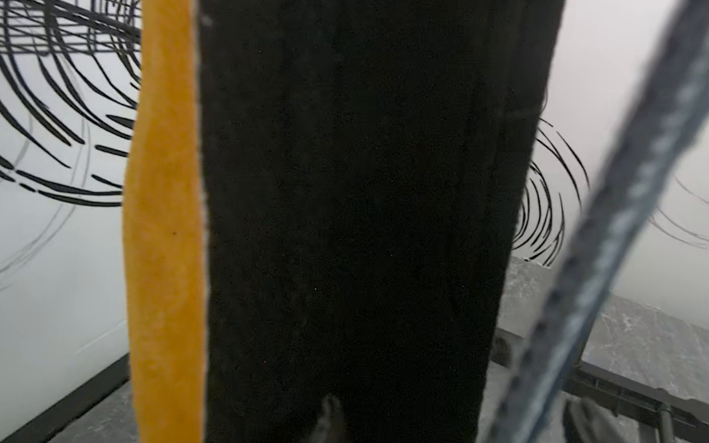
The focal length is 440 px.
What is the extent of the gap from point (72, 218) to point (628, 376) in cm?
53.4

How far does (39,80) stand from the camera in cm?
34.8

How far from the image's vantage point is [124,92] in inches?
15.83

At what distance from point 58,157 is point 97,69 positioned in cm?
6.8

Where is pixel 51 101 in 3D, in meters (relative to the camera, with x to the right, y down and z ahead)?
(-0.208, -0.083, 0.359)

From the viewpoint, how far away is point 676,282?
1.792 feet

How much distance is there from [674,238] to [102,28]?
667 millimetres

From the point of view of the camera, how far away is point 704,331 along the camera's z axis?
49.4 cm

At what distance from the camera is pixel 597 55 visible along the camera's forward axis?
50.5 centimetres

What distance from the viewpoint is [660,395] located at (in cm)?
38.1

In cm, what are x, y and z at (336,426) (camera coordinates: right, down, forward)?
(-0.2, 3.6, 9.0)

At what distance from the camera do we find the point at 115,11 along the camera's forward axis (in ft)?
1.211

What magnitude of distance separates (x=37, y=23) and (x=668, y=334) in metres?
0.667

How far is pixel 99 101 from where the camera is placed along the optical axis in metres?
0.387

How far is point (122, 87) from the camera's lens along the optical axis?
397mm

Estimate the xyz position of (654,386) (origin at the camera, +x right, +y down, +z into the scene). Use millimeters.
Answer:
(318, 166, 422)

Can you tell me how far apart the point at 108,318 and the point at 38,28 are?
0.229 meters

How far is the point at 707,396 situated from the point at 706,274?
0.189m
